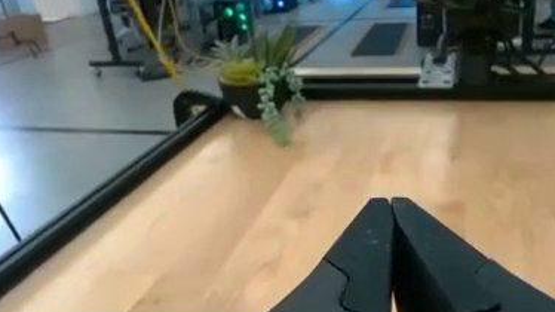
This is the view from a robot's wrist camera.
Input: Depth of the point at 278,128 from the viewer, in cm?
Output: about 63.0cm
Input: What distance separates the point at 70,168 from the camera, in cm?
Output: about 292.9cm
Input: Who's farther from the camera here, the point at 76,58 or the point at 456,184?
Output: the point at 76,58
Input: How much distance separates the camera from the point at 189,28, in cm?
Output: about 508.8cm
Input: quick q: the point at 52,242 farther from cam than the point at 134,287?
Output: yep
